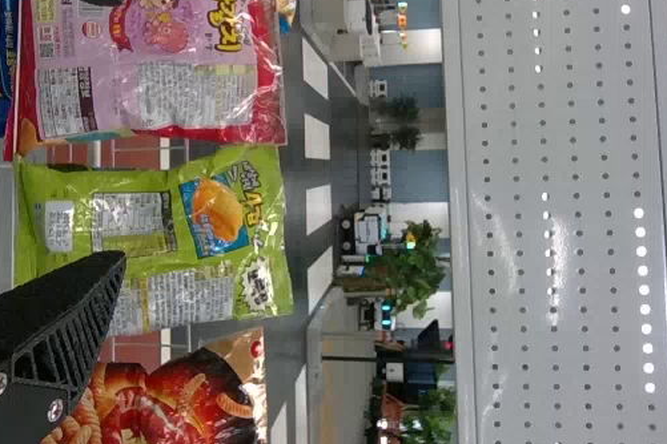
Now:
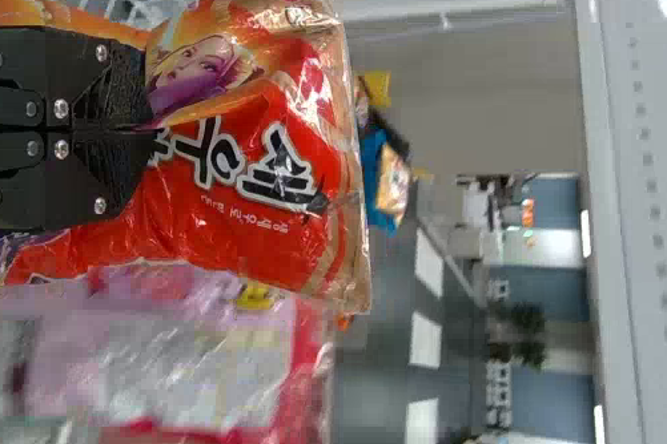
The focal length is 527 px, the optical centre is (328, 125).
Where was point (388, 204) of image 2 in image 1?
[281, 4]
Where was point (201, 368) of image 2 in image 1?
[203, 90]
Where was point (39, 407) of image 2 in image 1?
[103, 123]
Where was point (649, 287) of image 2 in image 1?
[471, 11]
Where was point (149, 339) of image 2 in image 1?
[166, 74]
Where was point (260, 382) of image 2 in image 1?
[240, 96]
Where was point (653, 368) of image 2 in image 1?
[471, 55]
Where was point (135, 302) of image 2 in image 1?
[152, 52]
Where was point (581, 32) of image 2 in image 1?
out of view
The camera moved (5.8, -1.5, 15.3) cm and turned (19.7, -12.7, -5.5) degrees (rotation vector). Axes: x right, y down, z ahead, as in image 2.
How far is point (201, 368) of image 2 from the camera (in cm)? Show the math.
In image 1: (203, 90)
Lens distortion: small
With the camera's turn undone = (203, 90) rotated by (-19.7, 12.7, 5.5) degrees = (316, 268)
Disparity in x = 316 - 201 = 115 px
Pixels from centre = 316 - 328 = -12 px
Depth = (focal length × move right - pixels from centre × move ahead) / disparity = (527 × 5.8 - (-12) × 15.3) / 115 = (3056.6 - (-183.6)) / 115 = 3240.2 / 115 = 28.2 cm
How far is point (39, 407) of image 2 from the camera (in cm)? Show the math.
In image 1: (103, 123)
Lens distortion: small
With the camera's turn undone = (103, 123) rotated by (-19.7, 12.7, 5.5) degrees = (217, 289)
Disparity in x = 217 - 39 = 178 px
Pixels from centre = 217 - 328 = -111 px
Depth = (focal length × move right - pixels from centre × move ahead) / disparity = (527 × 5.8 - (-111) × 15.3) / 178 = (3056.6 - (-1698.3)) / 178 = 4754.9 / 178 = 26.7 cm
